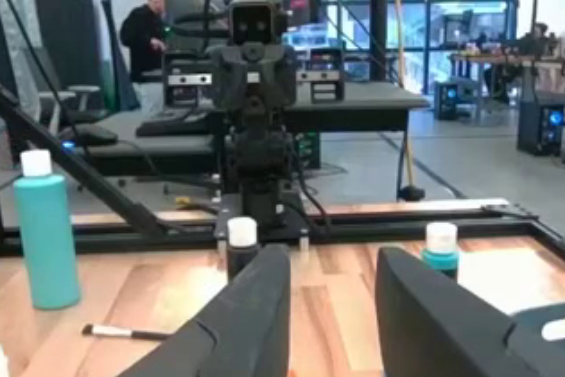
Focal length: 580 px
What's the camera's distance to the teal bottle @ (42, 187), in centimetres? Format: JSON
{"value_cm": 56.1}
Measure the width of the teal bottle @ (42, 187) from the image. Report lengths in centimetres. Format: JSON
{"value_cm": 4.7}
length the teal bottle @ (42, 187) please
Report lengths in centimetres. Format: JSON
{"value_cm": 16.1}
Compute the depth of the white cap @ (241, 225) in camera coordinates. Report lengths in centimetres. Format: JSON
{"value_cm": 54.6}
